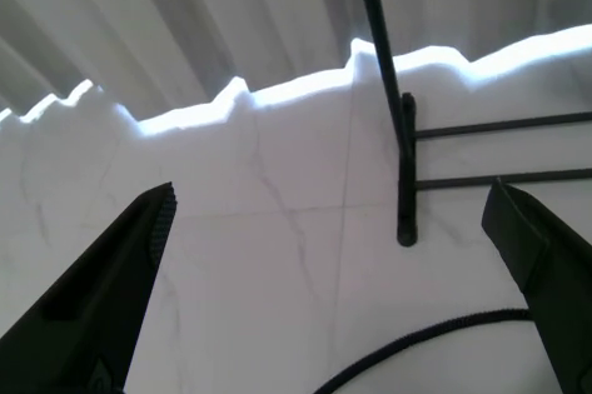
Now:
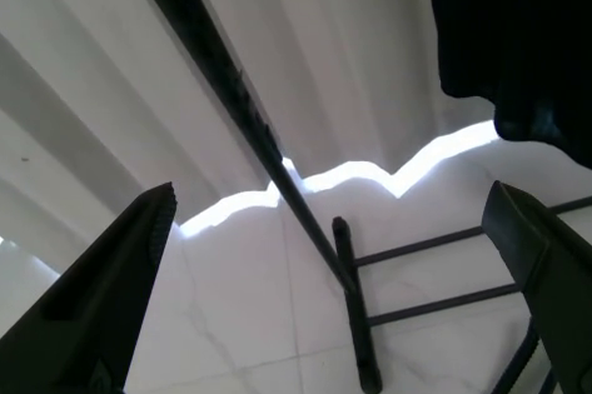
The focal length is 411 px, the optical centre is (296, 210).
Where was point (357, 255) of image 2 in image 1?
[418, 128]
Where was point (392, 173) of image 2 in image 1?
[472, 60]
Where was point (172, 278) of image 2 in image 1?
[239, 130]
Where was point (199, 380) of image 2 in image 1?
[251, 214]
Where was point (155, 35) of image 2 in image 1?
out of view
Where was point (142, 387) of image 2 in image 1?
[200, 212]
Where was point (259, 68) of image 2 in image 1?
out of view
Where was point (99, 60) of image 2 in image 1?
out of view
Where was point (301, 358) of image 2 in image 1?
[346, 208]
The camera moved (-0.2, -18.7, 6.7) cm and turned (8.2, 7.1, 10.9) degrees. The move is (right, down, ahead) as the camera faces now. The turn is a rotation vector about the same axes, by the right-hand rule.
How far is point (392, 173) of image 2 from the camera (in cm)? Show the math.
In image 1: (472, 60)
Lens distortion: small
Corrected for the turn = (472, 60) rotated by (-8.2, -7.1, -10.9) degrees = (385, 105)
Shift in y = 105 - 173 = -68 px
Pixels from centre = 105 - 210 = -105 px
Depth = (focal length · move down - pixels from centre · move ahead) / shift = (411 · (-18.7) - (-105) · 6.7) / (-68) = (-7685.7 - (-703.5)) / (-68) = -6982.2 / (-68) = 102.7 cm
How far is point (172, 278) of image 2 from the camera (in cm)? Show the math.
In image 1: (239, 130)
Lens distortion: small
Corrected for the turn = (239, 130) rotated by (-8.2, -7.1, -10.9) degrees = (179, 205)
Shift in y = 205 - 278 = -73 px
Pixels from centre = 205 - 210 = -5 px
Depth = (focal length · move down - pixels from centre · move ahead) / shift = (411 · (-18.7) - (-5) · 6.7) / (-73) = (-7685.7 - (-33.5)) / (-73) = -7652.2 / (-73) = 104.8 cm
